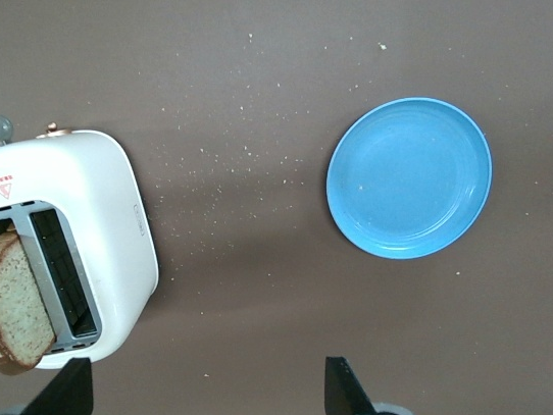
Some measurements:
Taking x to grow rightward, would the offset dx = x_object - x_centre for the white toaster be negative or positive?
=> negative
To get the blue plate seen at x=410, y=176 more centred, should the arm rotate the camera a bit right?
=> yes
